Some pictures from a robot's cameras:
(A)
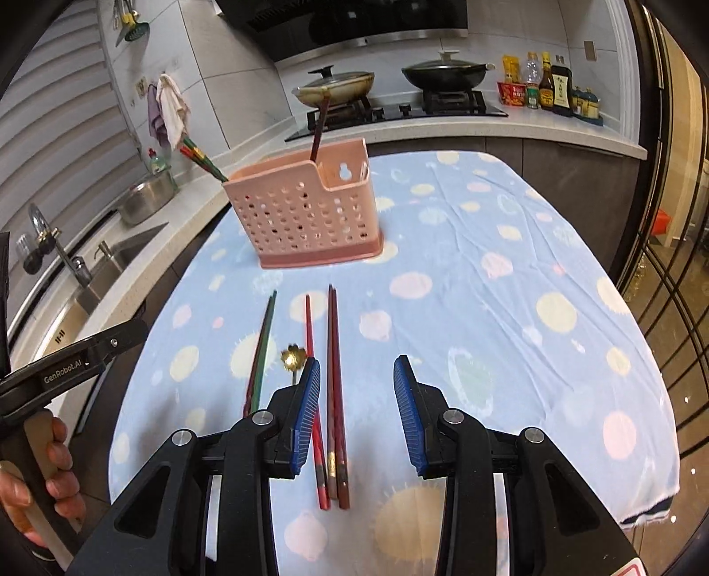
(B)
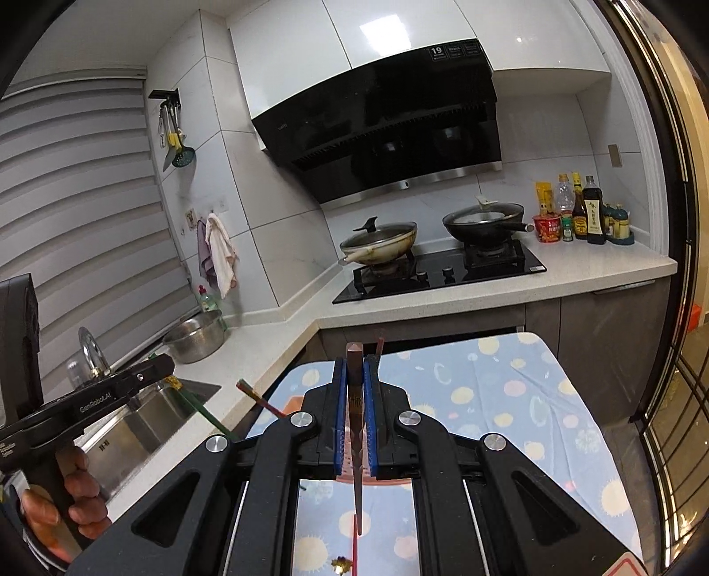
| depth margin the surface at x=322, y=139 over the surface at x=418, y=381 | 0.346 m |
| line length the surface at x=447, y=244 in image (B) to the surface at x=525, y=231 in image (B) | 0.651 m |
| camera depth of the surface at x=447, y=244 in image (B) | 1.243 m |
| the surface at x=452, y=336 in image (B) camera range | 0.807 m |
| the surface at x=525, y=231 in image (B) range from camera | 0.596 m |
